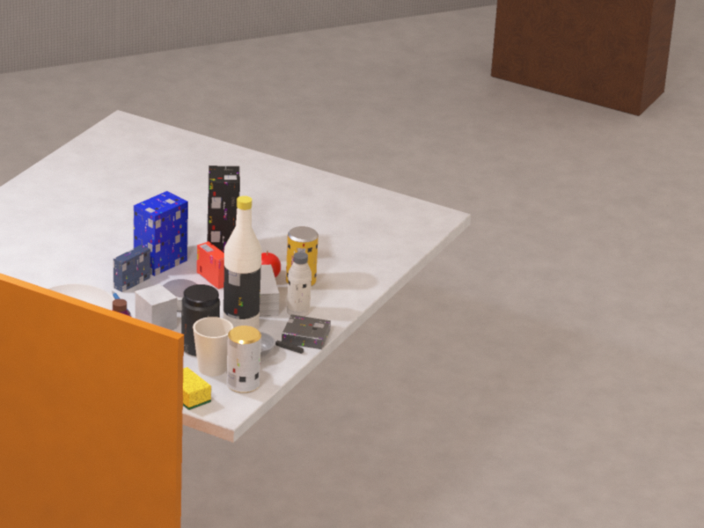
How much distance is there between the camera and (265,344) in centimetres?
476.4

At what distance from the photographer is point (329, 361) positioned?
6.200 m

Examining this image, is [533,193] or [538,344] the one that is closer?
[538,344]

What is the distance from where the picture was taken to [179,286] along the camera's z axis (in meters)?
4.899

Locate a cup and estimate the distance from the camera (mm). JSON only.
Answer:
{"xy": [211, 345], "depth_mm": 4616}

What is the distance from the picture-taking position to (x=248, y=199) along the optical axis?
469.0 cm

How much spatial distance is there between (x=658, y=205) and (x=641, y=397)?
110.0cm

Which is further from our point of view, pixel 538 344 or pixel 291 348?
pixel 538 344

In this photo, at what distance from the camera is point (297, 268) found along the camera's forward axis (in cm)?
483.2

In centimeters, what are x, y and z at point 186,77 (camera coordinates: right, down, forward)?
(-55.1, -62.1, 769.8)

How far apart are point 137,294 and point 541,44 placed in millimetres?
3172

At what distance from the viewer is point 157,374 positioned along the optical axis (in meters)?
4.217

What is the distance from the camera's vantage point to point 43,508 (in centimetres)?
451.7

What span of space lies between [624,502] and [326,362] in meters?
0.944

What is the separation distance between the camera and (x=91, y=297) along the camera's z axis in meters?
4.871

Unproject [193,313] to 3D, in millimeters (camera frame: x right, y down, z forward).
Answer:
(-320, 100, 4672)

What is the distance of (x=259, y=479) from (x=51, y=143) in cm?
190.3

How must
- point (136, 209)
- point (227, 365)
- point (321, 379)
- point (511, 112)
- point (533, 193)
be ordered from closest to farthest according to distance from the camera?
point (227, 365) < point (136, 209) < point (321, 379) < point (533, 193) < point (511, 112)
